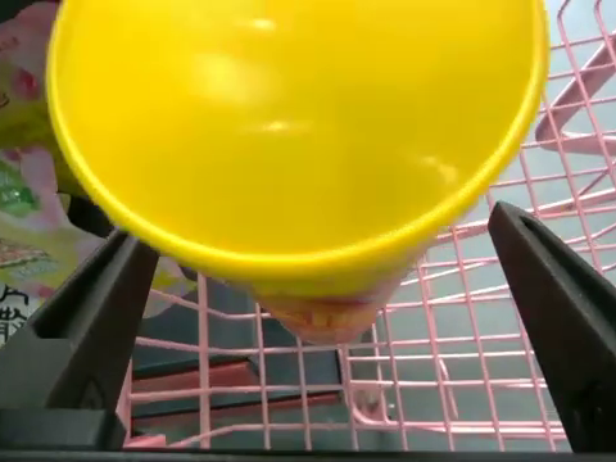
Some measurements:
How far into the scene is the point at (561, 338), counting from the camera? 90 mm
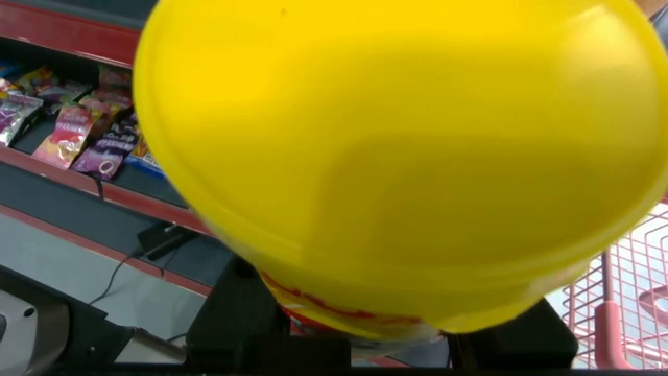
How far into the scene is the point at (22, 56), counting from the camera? 1010 mm
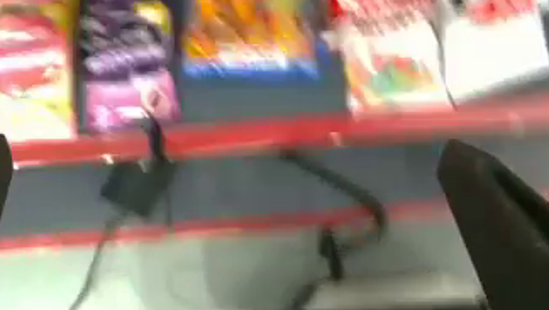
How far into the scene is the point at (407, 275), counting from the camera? 1205 mm
